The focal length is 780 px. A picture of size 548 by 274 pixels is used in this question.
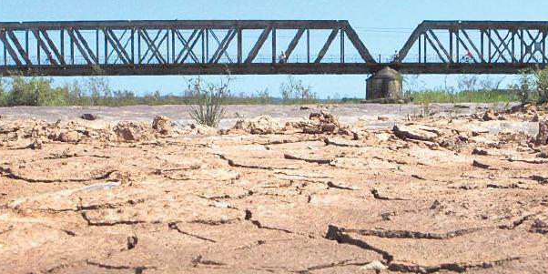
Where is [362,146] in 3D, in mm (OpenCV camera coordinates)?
(644, 66, 5611)

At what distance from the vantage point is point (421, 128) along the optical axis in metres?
6.62

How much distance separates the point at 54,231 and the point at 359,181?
1668 millimetres

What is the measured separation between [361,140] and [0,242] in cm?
336

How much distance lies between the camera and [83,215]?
3.44m

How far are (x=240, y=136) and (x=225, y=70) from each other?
14877mm

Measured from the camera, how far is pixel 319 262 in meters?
2.61

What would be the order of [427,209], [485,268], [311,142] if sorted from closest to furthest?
[485,268] < [427,209] < [311,142]

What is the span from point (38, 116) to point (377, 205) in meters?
6.37

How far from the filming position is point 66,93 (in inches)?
614

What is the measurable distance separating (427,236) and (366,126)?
465 centimetres

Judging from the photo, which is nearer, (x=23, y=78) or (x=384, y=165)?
(x=384, y=165)

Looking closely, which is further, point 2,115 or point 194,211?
point 2,115

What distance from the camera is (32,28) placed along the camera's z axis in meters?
22.7

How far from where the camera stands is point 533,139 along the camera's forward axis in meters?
6.17

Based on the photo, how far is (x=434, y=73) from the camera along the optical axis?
20.7 m

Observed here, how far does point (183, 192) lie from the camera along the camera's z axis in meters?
3.87

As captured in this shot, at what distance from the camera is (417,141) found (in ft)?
20.0

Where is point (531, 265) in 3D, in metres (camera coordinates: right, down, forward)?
(0.83, 0.41, 2.42)

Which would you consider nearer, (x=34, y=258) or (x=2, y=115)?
(x=34, y=258)

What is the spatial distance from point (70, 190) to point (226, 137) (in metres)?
2.35

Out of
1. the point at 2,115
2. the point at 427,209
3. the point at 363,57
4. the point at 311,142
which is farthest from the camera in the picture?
the point at 363,57

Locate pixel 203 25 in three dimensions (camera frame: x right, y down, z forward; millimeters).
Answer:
(-1931, -3115, 22075)
